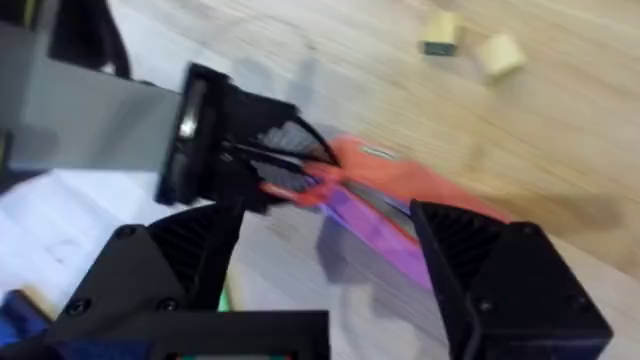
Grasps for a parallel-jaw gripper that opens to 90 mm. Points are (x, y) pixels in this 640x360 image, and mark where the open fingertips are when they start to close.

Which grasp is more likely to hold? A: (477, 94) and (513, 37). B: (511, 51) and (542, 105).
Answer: A

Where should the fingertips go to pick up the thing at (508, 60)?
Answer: [[461, 83], [530, 49]]

